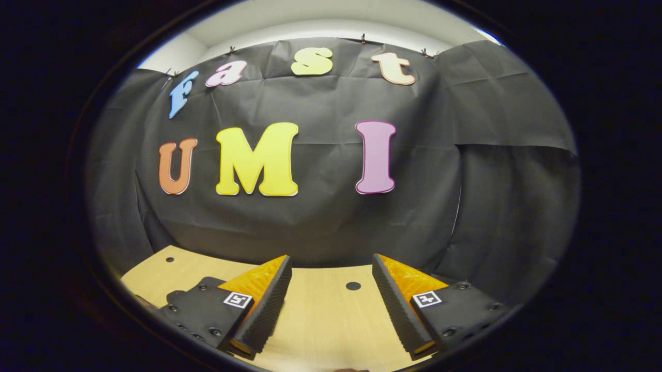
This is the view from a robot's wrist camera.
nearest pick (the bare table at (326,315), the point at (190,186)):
bare table at (326,315)
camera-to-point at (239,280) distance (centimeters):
8.3
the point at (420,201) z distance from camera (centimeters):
66.8
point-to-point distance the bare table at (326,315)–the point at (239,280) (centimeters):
44.8
